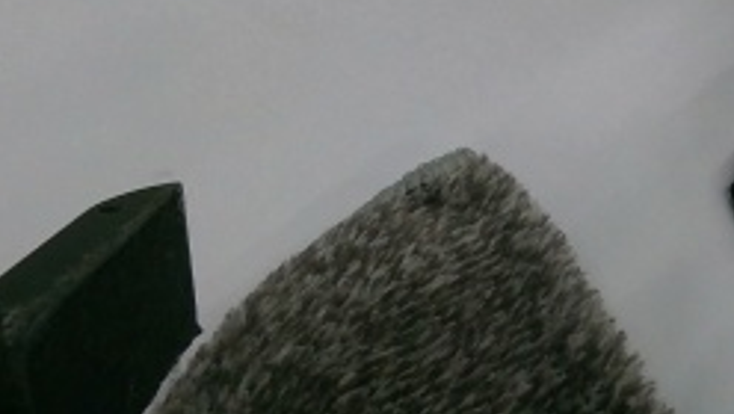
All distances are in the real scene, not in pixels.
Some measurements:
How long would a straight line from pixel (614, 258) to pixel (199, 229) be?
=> 4 in.
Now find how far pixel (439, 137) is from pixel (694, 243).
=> 3 in.
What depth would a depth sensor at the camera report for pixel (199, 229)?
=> 7 in.
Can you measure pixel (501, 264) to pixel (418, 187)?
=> 1 in.
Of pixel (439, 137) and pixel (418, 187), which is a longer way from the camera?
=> Pixel (439, 137).
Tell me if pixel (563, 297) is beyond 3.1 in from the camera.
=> Yes.
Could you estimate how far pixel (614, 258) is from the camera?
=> 6 in.
